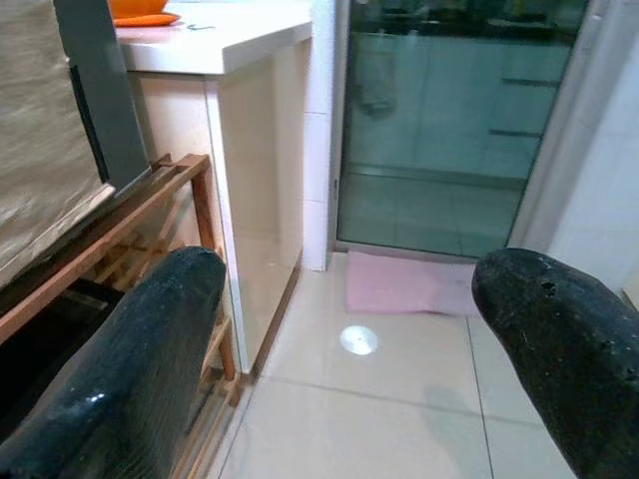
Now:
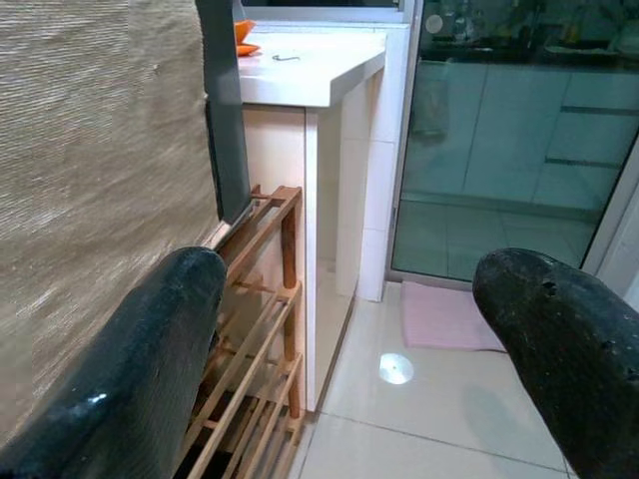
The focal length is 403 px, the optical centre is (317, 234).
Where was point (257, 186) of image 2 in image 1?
[166, 154]
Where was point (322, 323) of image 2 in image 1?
[253, 289]
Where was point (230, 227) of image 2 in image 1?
[116, 189]
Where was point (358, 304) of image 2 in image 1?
[303, 274]
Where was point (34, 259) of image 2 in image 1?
out of view
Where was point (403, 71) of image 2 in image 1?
[332, 42]
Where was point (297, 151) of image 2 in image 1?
[200, 119]
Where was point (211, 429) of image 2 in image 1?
hidden
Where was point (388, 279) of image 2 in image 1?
[335, 250]
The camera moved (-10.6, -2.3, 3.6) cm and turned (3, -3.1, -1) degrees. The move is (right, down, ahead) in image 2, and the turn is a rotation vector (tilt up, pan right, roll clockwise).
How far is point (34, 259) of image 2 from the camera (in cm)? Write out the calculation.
Match in image 1: out of view, so can't triangulate
Depth by eye ≈ 21.7 cm
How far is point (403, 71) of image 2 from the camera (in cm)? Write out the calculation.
Match in image 1: (332, 42)
Lens distortion: small
Corrected for the turn = (332, 42) rotated by (-3, 3.1, 1) degrees = (356, 67)
Parallax in x = 356 - 403 = -47 px
Pixels from centre = 356 - 317 = 39 px
Depth = (focal length · move right - pixels from centre · move ahead) / parallax = (403 · (-10.6) - 39 · 3.6) / (-47) = (-4271.8 - 140.4) / (-47) = -4412.2 / (-47) = 93.9 cm
